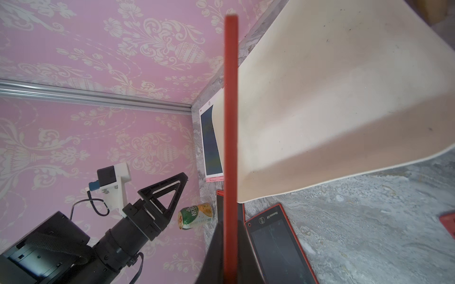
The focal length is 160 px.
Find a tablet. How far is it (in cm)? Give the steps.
Location: (212, 161)
Opposite edges: (208, 101), (213, 181)
Size in the image = sqrt((213 - 208)**2 + (181 - 101)**2) = 80 px
True size ~ 28.2 cm
Distance from the camera = focal length * true size / size in the image = 160 * 28.2 / 80 = 56.4 cm
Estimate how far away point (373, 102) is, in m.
0.22
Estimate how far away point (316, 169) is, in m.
0.28
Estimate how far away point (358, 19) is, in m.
0.24
